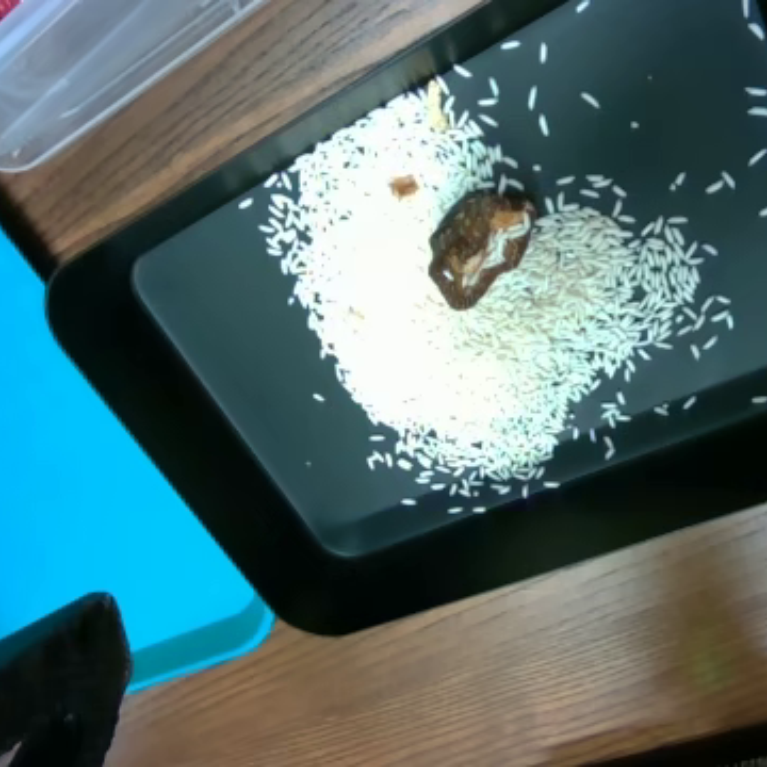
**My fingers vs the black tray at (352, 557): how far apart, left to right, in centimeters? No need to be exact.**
5 cm to the left.

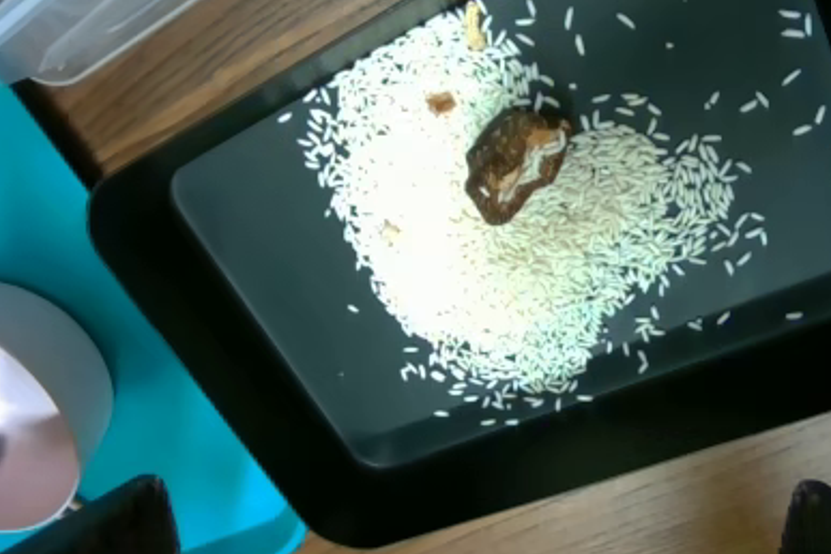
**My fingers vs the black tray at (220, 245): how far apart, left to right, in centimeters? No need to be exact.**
11 cm to the left.

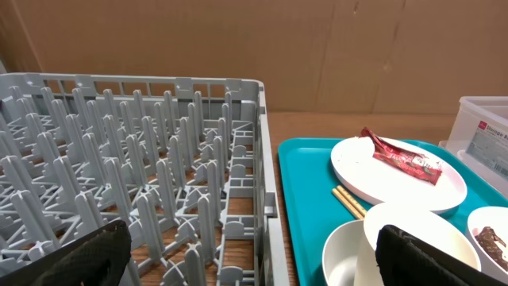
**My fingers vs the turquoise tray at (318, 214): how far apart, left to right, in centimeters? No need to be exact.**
8 cm to the right.

